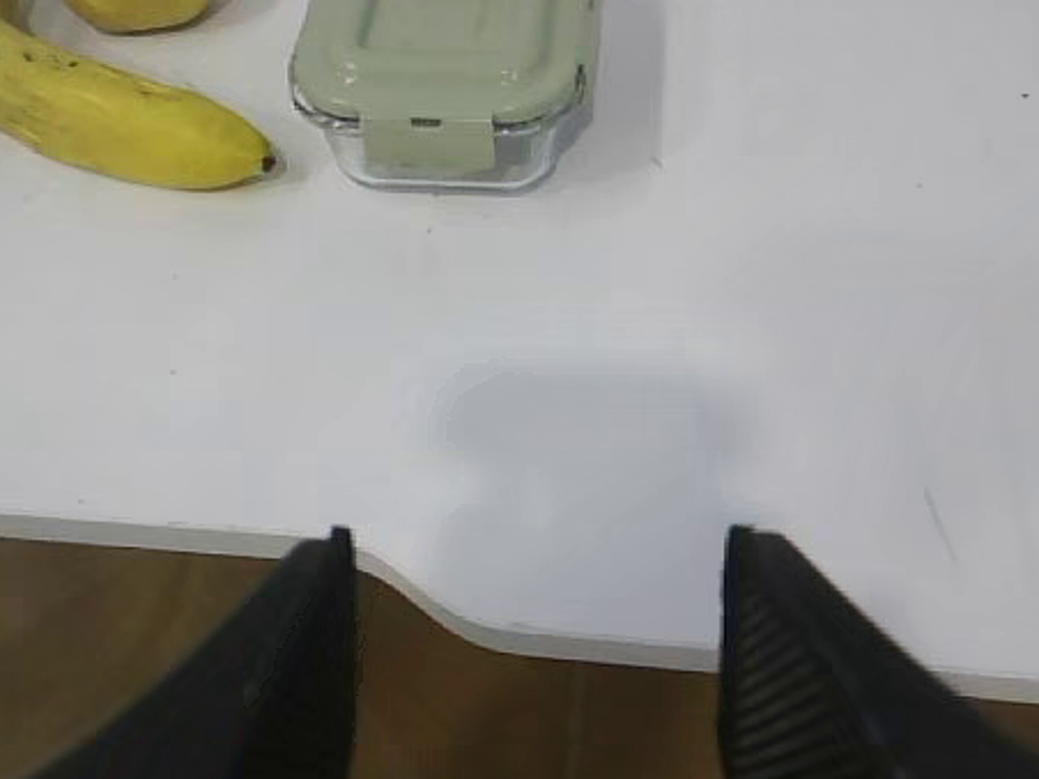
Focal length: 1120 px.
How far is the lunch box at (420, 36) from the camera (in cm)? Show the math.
Real size ≈ 10.9 cm
Edges: (297, 36), (598, 36)
Size in the image = 598 − 297 = 301 px
Distance from the camera = focal length × real size ÷ size in the image = 1120 × 10.9 ÷ 301 = 40.6 cm
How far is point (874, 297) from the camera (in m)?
0.407
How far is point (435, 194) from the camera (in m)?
0.443
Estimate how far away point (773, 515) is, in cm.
35.8
